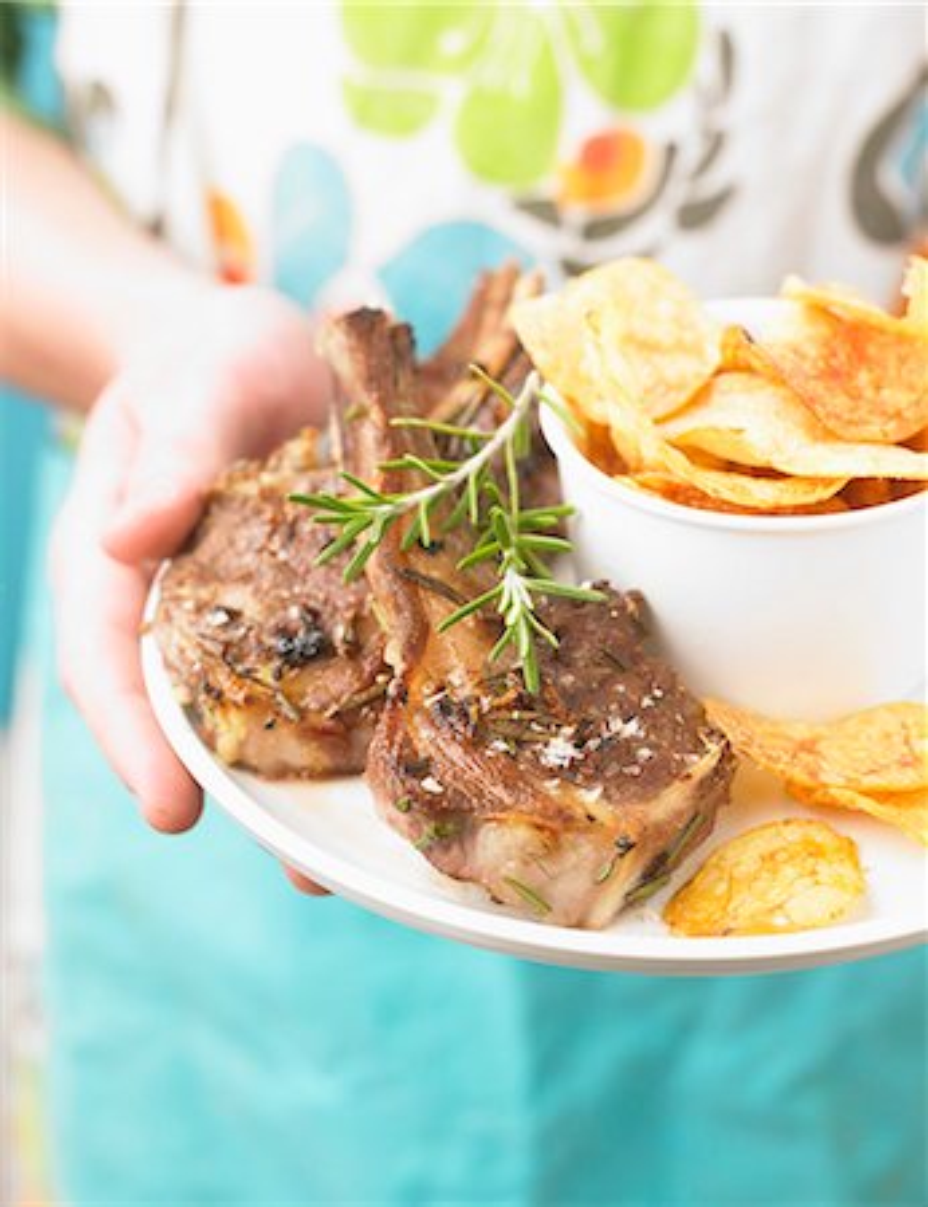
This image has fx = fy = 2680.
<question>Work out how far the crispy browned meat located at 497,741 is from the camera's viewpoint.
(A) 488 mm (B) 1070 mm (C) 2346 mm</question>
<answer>(A) 488 mm</answer>
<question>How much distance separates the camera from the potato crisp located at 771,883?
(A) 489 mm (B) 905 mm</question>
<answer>(A) 489 mm</answer>
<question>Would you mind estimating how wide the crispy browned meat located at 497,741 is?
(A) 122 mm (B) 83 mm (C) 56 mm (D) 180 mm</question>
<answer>(C) 56 mm</answer>
